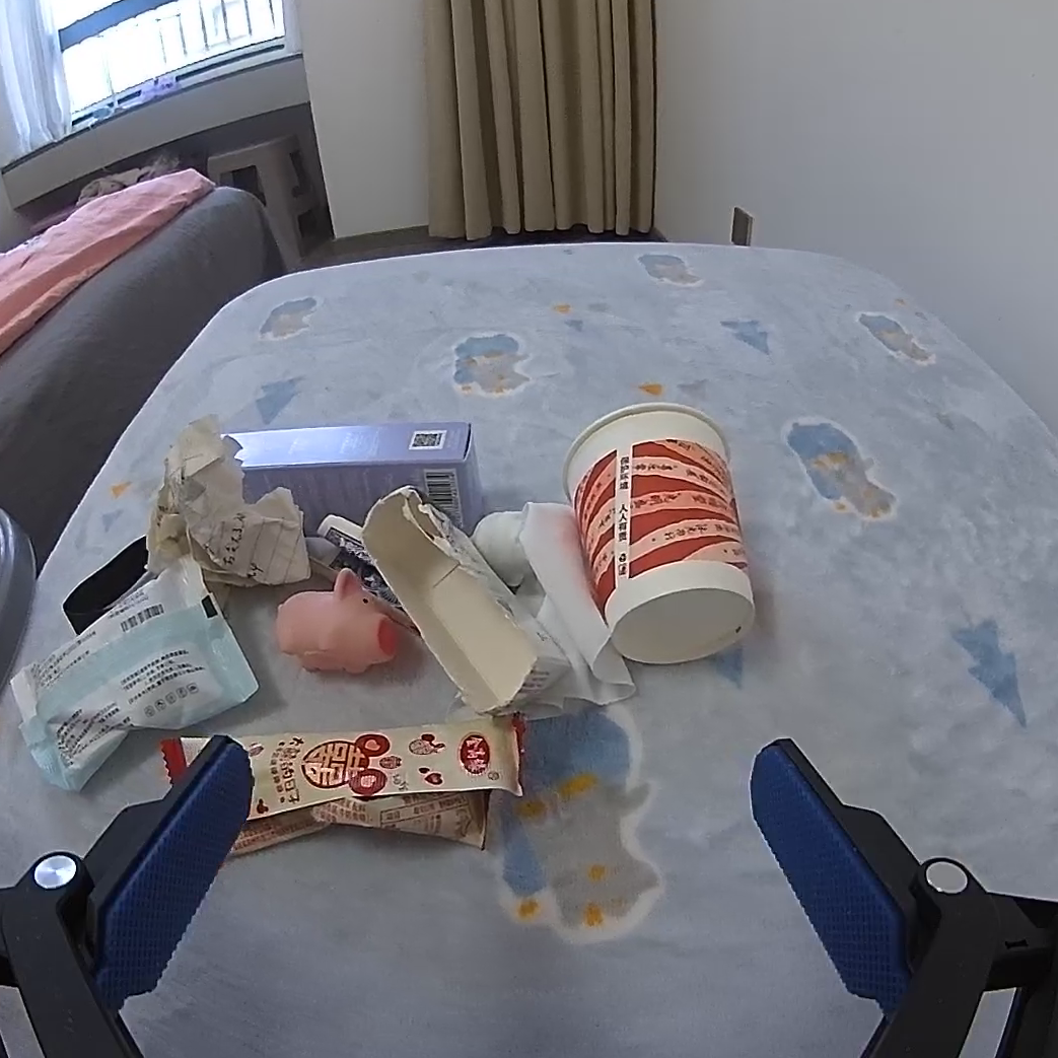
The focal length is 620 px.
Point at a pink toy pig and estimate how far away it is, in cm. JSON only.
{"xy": [340, 624], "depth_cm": 22.0}
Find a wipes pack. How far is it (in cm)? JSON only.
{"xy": [128, 682], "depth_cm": 20.8}
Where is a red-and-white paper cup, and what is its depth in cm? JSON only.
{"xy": [655, 527], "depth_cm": 20.8}
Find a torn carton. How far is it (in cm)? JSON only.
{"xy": [446, 600], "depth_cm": 20.3}
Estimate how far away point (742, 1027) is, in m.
0.14
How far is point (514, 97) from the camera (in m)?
1.44
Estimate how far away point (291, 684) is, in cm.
23.8
